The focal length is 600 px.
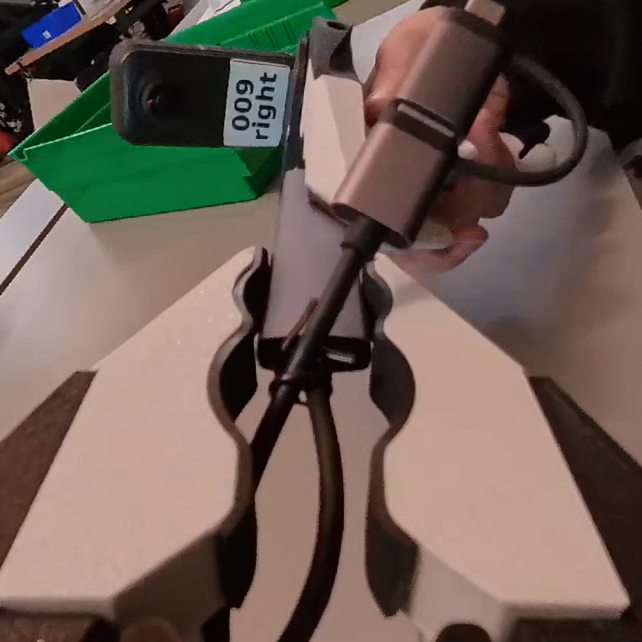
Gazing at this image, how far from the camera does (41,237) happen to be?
2.347ft

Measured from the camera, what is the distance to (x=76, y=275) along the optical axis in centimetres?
57.1

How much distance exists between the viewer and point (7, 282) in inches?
25.83

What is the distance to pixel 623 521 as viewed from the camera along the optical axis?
7.3 centimetres

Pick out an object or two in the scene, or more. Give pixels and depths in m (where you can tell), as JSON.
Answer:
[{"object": "flat grey box", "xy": [311, 263], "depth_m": 0.127}, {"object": "green bin", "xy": [138, 171], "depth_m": 0.537}, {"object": "black cable", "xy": [330, 481]}]

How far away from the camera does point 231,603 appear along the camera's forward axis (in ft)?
0.252

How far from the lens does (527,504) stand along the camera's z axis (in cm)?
7.5

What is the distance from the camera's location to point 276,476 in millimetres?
278
